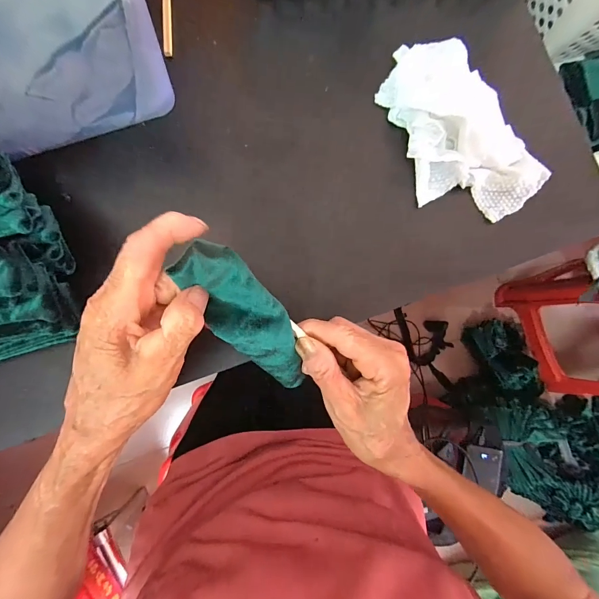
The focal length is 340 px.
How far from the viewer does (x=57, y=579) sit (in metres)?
0.227

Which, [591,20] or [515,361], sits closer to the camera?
[591,20]

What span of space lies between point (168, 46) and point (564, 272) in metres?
1.043

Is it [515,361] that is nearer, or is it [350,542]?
[350,542]

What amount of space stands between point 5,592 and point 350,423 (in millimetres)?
250

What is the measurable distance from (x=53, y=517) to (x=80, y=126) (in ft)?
0.900

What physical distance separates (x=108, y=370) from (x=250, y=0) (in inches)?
13.52

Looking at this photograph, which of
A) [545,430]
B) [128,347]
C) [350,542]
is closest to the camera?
[128,347]

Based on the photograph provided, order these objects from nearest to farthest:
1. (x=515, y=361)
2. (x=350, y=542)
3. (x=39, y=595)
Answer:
(x=39, y=595), (x=350, y=542), (x=515, y=361)

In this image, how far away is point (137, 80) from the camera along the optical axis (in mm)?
240

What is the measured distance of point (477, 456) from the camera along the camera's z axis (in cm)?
64.1

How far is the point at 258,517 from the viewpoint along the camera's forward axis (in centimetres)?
31.5

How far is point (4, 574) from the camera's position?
21.7 centimetres

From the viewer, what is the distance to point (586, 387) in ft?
3.283

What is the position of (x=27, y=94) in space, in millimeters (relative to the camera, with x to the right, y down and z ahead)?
(-175, -132, 216)

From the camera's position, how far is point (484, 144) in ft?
0.893

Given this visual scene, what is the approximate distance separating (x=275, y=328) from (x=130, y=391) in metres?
0.091

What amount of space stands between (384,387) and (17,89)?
0.302 metres

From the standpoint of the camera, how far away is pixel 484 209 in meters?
0.287

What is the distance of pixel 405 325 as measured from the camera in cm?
104.1

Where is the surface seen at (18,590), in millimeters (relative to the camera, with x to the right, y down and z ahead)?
(-182, 188, 217)

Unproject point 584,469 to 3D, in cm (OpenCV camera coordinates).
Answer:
(75.0, 44.9, 88.3)

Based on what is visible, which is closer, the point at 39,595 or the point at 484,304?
the point at 39,595
